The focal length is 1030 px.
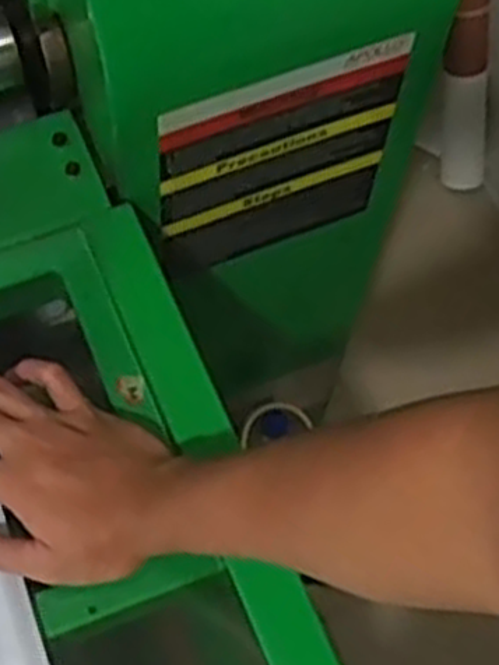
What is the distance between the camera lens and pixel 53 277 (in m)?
0.743

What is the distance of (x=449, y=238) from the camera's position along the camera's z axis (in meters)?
1.824

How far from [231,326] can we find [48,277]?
1.692 ft

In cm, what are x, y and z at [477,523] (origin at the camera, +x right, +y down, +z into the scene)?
(9.0, 7.5, 42.5)

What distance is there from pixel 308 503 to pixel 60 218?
0.352 meters

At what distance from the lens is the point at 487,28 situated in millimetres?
1503

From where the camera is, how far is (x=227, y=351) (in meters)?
1.265

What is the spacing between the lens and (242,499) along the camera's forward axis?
1.780 feet

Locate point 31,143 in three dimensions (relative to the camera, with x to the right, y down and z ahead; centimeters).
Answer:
(-17.1, -14.9, 79.3)

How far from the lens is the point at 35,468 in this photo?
2.075 feet

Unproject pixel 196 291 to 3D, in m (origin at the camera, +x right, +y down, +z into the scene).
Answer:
(-0.063, -0.049, 1.208)

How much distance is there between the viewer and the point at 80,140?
788mm

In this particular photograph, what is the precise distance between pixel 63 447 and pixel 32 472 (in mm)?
25

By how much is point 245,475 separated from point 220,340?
717 millimetres

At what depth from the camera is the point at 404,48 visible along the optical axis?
0.757 m

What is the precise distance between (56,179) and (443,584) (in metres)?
0.452

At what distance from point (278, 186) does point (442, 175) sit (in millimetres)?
975

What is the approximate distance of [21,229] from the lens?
0.753 m
